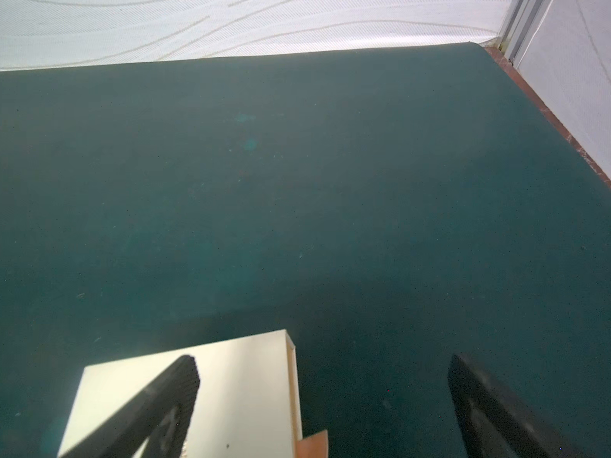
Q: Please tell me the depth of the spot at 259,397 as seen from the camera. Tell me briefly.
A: Somewhere near 119 mm.
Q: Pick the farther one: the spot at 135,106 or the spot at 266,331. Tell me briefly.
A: The farther one is the spot at 135,106.
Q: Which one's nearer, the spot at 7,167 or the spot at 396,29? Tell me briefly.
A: That would be the spot at 7,167.
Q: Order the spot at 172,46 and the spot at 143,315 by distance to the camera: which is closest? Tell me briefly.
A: The spot at 143,315, I think.
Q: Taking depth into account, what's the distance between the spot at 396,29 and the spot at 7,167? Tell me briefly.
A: It comes to 476 mm.
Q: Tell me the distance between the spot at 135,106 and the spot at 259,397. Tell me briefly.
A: About 339 mm, straight-line.
